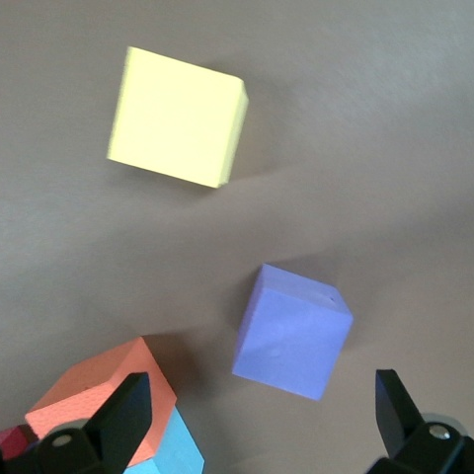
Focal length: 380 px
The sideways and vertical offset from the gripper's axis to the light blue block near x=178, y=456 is 7 cm to the left and 11 cm down.
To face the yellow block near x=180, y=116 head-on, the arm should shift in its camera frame up.
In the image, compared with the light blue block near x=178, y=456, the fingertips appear higher.
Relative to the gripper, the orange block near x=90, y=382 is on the left.
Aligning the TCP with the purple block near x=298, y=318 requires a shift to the right.
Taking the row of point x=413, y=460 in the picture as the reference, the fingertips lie above it.
